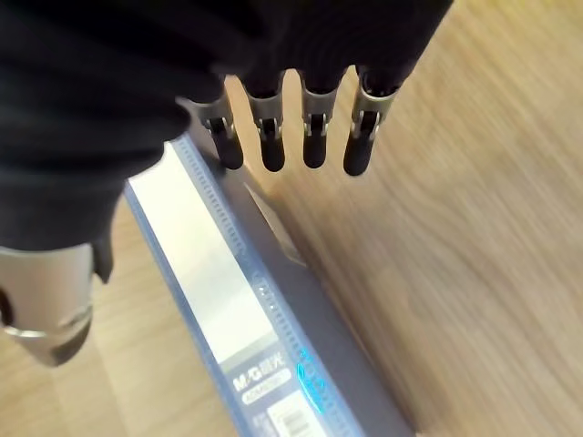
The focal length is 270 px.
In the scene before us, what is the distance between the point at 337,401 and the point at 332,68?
0.110 m

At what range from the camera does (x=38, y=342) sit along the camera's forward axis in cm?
9.1

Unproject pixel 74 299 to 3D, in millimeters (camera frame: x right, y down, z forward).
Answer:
(-64, 22, 85)

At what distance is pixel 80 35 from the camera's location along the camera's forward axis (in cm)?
4.1

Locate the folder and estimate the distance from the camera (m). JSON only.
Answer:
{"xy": [272, 309], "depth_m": 0.114}

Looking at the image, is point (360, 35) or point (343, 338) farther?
point (343, 338)

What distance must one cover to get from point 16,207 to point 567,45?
16.1 cm

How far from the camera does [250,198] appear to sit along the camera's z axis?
15.6 cm

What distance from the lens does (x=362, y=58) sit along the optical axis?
0.061 metres

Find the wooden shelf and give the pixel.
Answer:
(455, 228)

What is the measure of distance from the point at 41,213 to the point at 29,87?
28mm

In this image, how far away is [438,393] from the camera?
0.633ft

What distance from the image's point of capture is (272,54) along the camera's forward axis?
5.8cm

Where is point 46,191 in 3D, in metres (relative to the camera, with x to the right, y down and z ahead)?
(-0.047, -0.007, 0.055)

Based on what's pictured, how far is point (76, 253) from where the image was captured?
7.4cm

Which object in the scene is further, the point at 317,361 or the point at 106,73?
the point at 317,361

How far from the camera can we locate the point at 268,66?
6.2cm

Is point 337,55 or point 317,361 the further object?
point 317,361

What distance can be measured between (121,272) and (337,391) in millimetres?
263
